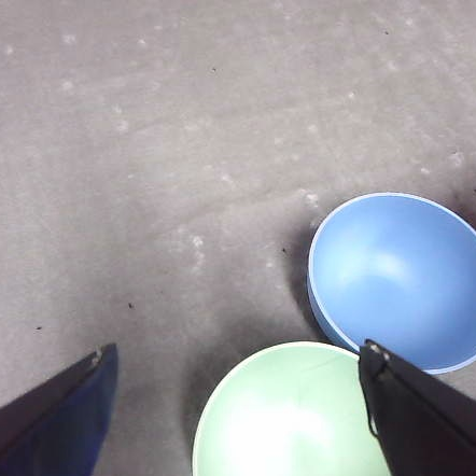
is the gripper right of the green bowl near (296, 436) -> No.
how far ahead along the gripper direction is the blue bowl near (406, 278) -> 29.3 centimetres.
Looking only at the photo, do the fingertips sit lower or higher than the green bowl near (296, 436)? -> Higher.
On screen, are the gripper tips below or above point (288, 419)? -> Above.
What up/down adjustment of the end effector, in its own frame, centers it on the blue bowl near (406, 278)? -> Down by 9.9 centimetres.
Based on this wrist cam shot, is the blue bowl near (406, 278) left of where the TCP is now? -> No.
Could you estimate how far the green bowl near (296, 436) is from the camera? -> 37.3 centimetres.
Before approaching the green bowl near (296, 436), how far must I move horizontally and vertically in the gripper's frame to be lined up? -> Right by 4.3 centimetres; down by 18.5 centimetres.
